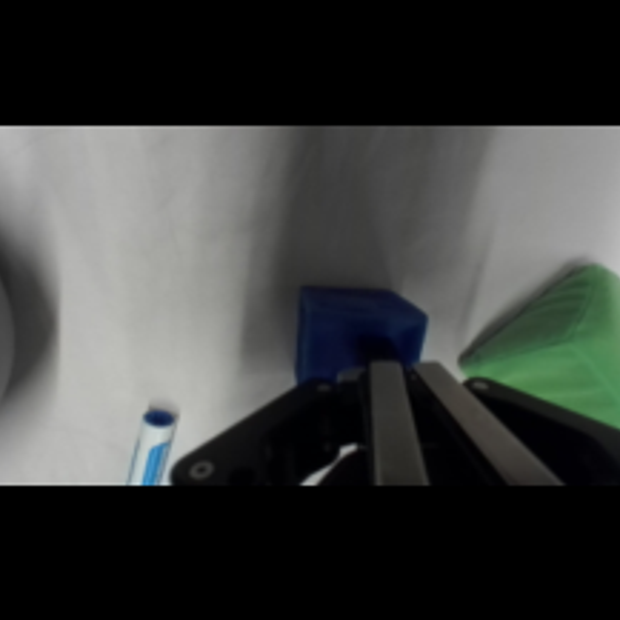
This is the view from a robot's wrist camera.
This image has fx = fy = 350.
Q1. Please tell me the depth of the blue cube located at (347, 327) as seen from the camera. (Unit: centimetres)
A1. 15.4 cm

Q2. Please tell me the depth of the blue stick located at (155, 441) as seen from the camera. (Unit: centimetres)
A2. 20.1 cm

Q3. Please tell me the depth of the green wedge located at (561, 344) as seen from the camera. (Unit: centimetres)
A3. 18.1 cm

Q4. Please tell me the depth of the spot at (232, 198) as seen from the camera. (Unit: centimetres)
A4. 18.8 cm

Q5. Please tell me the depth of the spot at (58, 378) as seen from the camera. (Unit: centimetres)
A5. 20.4 cm

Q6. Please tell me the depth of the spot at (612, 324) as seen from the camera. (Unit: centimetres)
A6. 17.9 cm

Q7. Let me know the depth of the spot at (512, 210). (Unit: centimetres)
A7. 20.0 cm

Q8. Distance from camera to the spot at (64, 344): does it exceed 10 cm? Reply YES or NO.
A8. YES

